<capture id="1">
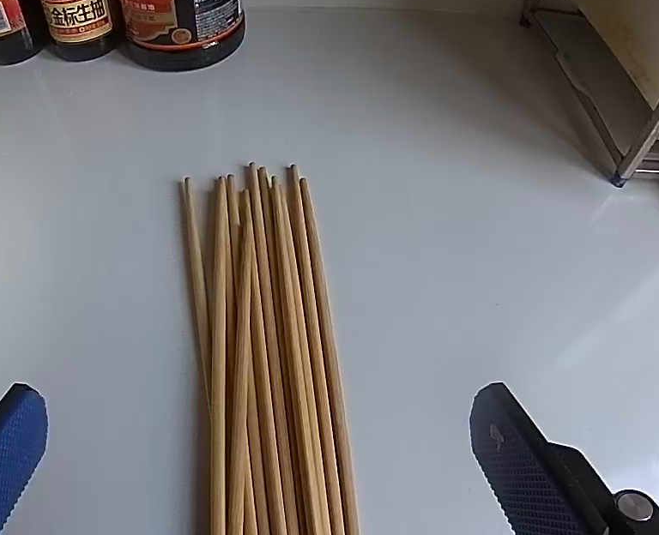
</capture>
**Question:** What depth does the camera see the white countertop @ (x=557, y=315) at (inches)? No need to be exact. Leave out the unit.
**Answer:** 12

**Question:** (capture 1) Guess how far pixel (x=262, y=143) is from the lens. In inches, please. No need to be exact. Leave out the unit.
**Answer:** 14

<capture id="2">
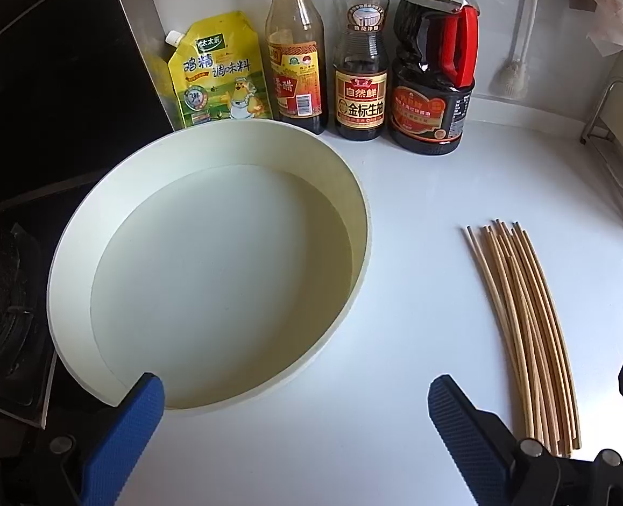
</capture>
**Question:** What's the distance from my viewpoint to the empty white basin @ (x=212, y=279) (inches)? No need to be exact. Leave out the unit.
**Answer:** 11

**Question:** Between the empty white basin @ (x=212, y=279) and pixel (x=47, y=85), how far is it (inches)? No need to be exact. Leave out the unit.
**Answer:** 14

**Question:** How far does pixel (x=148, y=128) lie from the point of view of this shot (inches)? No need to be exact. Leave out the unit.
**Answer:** 15

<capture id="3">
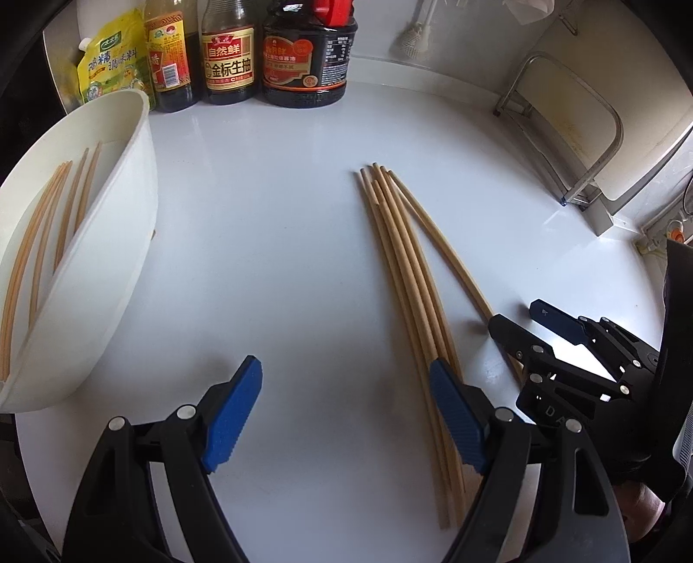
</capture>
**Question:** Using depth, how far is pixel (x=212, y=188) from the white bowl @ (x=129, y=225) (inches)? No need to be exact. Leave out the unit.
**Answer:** 3

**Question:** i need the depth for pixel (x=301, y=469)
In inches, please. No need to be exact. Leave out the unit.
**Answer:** 5

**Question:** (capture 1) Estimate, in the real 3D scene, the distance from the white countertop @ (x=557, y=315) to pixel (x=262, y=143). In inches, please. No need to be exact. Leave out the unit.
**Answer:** 9

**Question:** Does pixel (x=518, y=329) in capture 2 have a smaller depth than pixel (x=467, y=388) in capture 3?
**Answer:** No.

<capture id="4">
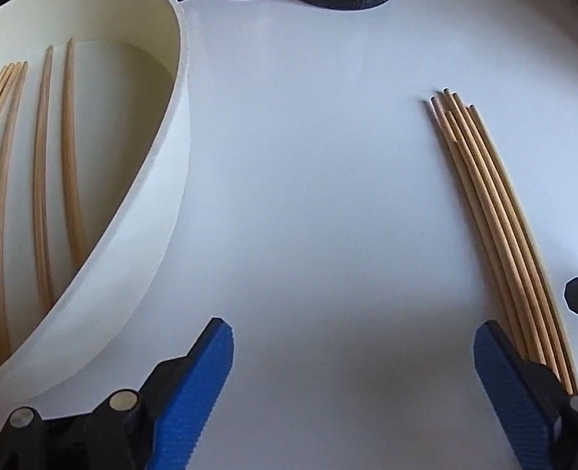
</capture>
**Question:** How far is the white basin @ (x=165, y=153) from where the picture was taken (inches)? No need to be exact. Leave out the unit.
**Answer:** 6

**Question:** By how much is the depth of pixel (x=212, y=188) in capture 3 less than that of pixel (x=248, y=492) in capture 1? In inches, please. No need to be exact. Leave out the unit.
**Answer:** 2

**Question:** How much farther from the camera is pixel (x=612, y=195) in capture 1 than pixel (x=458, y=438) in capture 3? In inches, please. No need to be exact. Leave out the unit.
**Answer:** 11

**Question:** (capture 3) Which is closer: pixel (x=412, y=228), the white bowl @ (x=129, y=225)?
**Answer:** white bowl @ (x=129, y=225)

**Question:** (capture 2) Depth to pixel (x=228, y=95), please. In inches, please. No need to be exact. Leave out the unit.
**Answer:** 16

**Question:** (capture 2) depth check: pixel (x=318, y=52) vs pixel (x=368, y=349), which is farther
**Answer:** pixel (x=318, y=52)

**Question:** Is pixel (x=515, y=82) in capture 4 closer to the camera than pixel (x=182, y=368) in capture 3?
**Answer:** No.

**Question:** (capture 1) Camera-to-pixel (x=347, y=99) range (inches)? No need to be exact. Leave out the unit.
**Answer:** 15

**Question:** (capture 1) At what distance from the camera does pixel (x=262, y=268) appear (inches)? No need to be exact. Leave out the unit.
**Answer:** 12

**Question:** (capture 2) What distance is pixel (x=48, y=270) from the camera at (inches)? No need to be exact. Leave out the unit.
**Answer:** 11

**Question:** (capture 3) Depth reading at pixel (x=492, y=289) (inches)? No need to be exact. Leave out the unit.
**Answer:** 7

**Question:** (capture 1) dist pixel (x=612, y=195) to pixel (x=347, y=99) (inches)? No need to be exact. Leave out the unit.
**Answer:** 9

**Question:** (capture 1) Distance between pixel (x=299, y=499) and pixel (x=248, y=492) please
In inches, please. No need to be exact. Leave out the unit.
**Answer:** 1

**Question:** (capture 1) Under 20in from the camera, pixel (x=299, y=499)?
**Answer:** Yes.

